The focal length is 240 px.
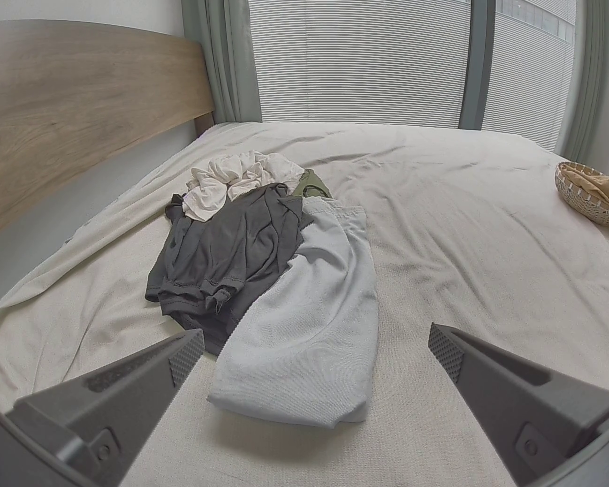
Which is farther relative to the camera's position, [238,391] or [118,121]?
[118,121]

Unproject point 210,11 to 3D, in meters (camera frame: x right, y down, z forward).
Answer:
(-0.487, -1.139, 0.835)

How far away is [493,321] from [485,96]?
1.558 metres

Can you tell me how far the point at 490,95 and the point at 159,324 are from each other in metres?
1.872

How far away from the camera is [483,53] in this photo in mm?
942

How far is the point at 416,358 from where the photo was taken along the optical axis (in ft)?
0.784

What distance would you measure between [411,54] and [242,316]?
5.257 feet

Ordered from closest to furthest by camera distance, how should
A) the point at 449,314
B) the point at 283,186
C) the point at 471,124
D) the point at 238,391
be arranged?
the point at 238,391, the point at 449,314, the point at 283,186, the point at 471,124

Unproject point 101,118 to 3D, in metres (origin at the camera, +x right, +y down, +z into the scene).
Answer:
(-0.555, -0.316, 0.482)

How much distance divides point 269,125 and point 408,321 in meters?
1.199

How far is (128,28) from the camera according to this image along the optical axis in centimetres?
48.5

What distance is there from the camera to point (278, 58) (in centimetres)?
114.2

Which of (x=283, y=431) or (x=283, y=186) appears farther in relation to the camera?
(x=283, y=186)

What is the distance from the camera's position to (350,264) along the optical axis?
1.093ft

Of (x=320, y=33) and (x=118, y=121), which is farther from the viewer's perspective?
(x=320, y=33)

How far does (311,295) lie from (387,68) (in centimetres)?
146.7

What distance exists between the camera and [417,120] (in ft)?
4.329

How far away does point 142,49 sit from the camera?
0.578m

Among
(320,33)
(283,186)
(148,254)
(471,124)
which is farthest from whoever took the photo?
(471,124)

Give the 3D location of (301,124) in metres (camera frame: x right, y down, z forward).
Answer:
(-0.016, -0.630, 1.193)

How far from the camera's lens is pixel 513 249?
36.2 centimetres

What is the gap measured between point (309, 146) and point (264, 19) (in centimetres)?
94.6

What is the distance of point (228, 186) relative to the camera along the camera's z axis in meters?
0.495
